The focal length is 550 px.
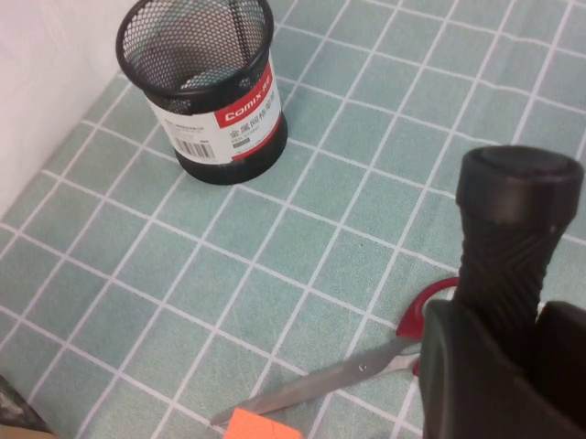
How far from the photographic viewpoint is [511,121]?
39.3cm

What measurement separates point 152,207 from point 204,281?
0.074 m

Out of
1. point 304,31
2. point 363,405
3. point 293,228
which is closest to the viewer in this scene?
point 363,405

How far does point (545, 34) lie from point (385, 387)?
0.969ft

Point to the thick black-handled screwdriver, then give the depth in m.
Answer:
(513, 229), 0.101 m

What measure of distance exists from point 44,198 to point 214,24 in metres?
0.185

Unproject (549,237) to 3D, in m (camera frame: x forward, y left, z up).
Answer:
(0.102, -0.047, -0.001)

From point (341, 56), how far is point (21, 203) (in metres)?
0.270

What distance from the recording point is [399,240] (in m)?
0.361

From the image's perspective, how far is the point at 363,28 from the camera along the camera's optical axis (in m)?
0.451

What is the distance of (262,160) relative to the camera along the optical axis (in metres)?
0.387

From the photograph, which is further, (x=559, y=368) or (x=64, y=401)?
(x=64, y=401)

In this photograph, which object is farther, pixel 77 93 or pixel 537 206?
pixel 77 93

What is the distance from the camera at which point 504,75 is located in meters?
0.412

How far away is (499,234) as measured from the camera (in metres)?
0.103

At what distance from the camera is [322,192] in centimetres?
38.5

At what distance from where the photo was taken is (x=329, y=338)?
0.336m

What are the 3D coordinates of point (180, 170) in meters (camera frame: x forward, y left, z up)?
(0.411, 0.080, 0.046)
